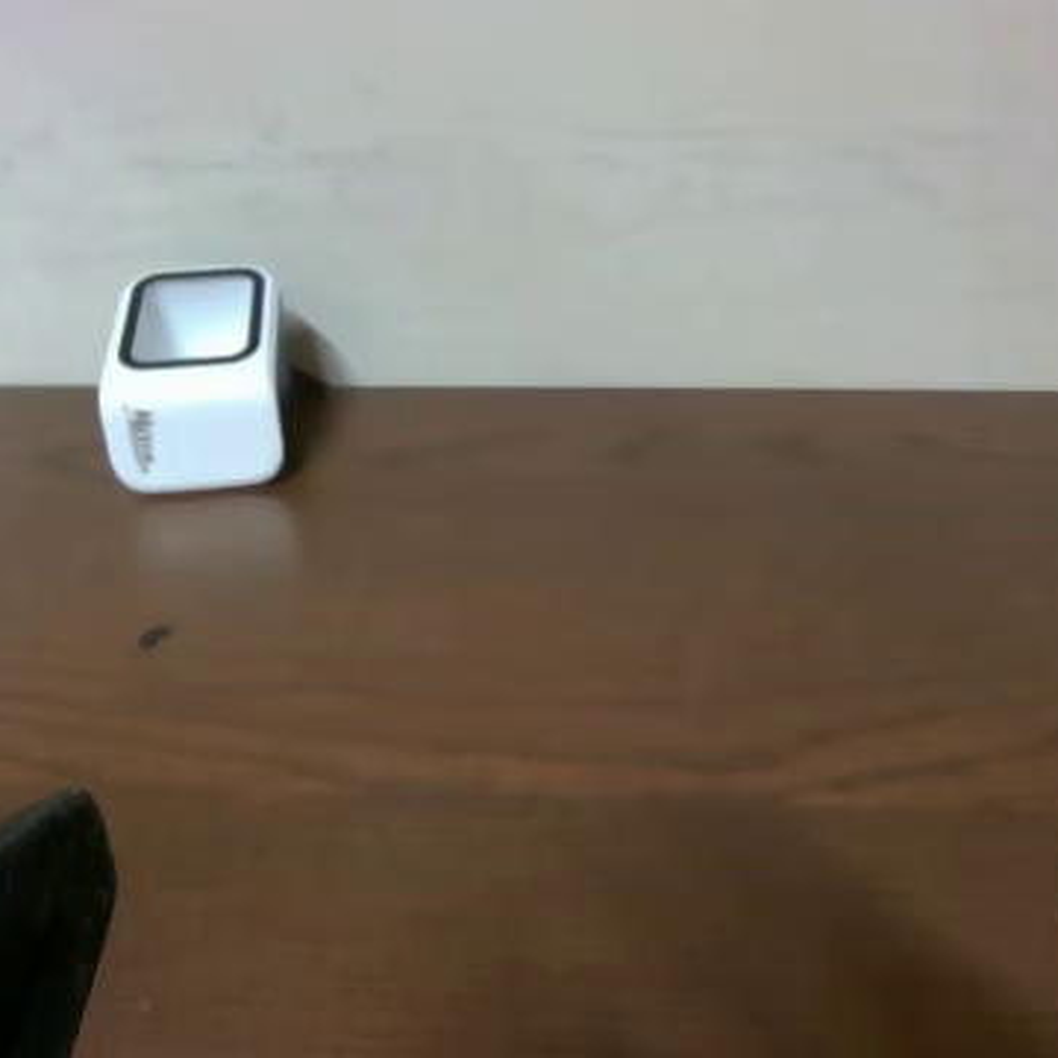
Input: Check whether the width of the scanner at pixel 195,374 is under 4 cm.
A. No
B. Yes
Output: A. No
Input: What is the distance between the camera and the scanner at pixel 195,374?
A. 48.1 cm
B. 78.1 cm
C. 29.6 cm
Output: A. 48.1 cm
